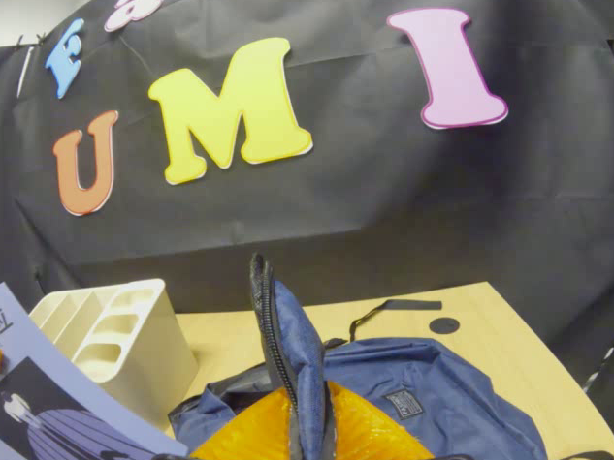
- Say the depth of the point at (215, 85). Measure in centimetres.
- 62.0 centimeters or so.
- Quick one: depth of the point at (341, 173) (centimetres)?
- Estimated at 58.8 centimeters.
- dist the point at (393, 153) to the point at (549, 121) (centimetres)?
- Approximately 33.1 centimeters.
